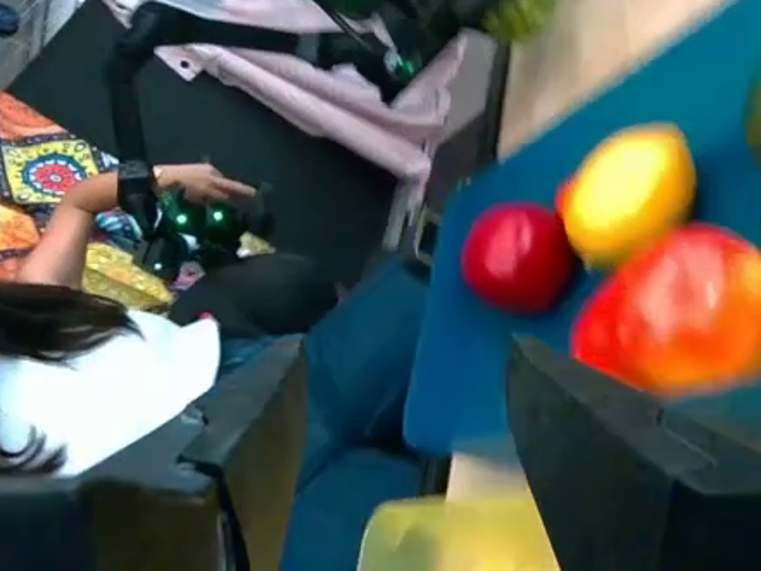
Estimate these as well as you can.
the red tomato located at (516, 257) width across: 6 centimetres.
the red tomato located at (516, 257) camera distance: 31 centimetres.
